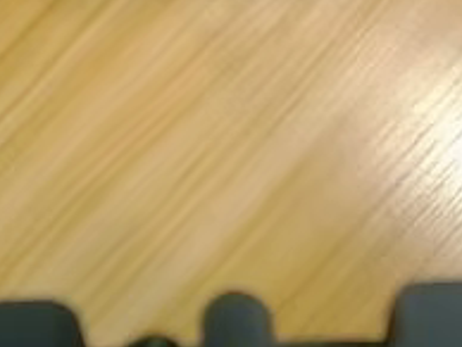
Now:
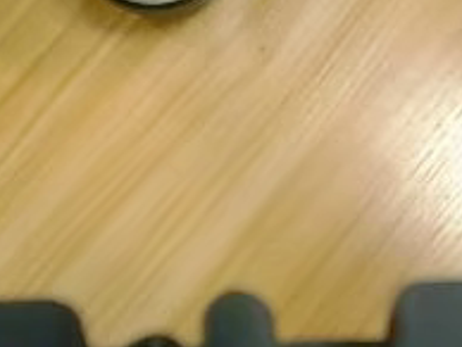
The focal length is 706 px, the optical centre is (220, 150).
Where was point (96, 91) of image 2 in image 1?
[123, 30]
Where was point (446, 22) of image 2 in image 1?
out of view
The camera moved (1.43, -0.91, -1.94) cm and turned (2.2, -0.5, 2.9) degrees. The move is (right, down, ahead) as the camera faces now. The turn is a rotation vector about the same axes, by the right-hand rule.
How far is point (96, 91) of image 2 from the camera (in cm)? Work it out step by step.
In image 1: (123, 30)
Lens distortion: small
With the camera's turn undone = (123, 30) rotated by (-2.2, 0.5, -2.9) degrees = (125, 63)
Parallax in x = 125 - 96 = 29 px
Pixels from centre = 125 - 220 = -95 px
Depth = (focal length * move right - pixels from centre * move ahead) / parallax = (706 * 1.43 - (-95) * (-1.94)) / 29 = (1009.58 - 184.3) / 29 = 825.28 / 29 = 28.5 cm
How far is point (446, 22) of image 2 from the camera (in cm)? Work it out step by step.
In image 1: out of view, so can't triangulate
Depth by eye ~ 29.5 cm
